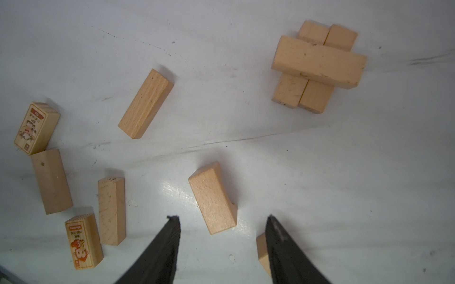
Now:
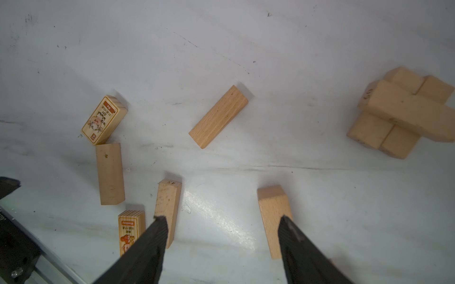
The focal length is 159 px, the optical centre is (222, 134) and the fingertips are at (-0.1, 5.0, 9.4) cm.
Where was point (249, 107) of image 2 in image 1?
[175, 88]
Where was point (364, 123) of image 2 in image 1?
[280, 84]
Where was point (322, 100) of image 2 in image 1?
[243, 69]
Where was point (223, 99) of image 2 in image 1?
[145, 85]
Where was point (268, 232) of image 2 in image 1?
[202, 209]
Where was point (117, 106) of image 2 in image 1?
[45, 111]
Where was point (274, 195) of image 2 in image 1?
[203, 171]
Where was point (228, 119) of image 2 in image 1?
[153, 104]
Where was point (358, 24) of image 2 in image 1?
out of view
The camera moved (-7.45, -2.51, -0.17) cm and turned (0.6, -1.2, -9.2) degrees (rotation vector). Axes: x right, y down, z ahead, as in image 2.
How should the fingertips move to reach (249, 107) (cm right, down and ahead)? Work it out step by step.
In image 1: (175, 88)
Lens distortion: small
With the camera's turn undone = (175, 88) rotated by (-0.6, 1.2, 9.2) degrees = (186, 83)
Parallax in x = 186 − 249 = -63 px
Pixels from centre = 186 − 222 = -36 px
Depth = (focal length × move right − pixels from centre × move ahead) / parallax = (159 × (-7.45) − (-36) × (-0.17)) / (-63) = (-1184.55 − 6.12) / (-63) = -1190.67 / (-63) = 18.9 cm
Right of the camera = (x − centre x) × depth / focal length = (249 − 222) × 18.9 / 159 = 3.2 cm
Down from the camera = (y − centre y) × depth / focal length = (107 − 134) × 18.9 / 159 = -3.2 cm
Offset = (right, down, depth) − fingertips = (3.2, -3.2, 18.9) − (-0.1, 5.0, 9.4) = (3.3, -8.2, 9.5) cm
Between the fingers? no
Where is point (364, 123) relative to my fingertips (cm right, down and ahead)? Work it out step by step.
In image 1: (280, 84)
Lens distortion: small
With the camera's turn undone = (280, 84) rotated by (-0.6, 1.2, 9.2) degrees = (291, 96)
Parallax in x = 291 − 364 = -73 px
Pixels from centre = 291 − 222 = 69 px
Depth = (focal length × move right − pixels from centre × move ahead) / parallax = (159 × (-7.45) − 69 × (-0.17)) / (-73) = (-1184.55 − (-11.73)) / (-73) = -1172.82 / (-73) = 16.1 cm
Right of the camera = (x − centre x) × depth / focal length = (364 − 222) × 16.1 / 159 = 14.4 cm
Down from the camera = (y − centre y) × depth / focal length = (123 − 134) × 16.1 / 159 = -1.1 cm
Offset = (right, down, depth) − fingertips = (14.4, -1.1, 16.1) − (-0.1, 5.0, 9.4) = (14.5, -6.1, 6.7) cm
Between the fingers? no
